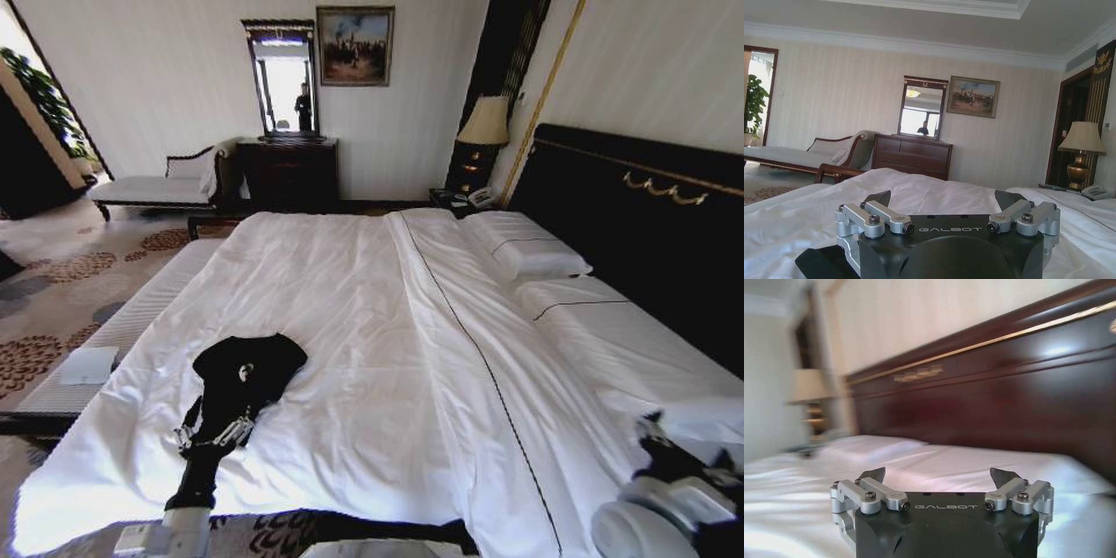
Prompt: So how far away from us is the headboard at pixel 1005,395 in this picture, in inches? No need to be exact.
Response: 37 inches

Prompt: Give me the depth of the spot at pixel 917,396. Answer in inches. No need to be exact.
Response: 52 inches

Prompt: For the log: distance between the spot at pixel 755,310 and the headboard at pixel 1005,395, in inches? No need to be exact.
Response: 155 inches

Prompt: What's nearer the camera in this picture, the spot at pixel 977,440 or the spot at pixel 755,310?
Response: The spot at pixel 977,440

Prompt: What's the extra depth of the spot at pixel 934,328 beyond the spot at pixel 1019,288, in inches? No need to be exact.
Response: 14 inches

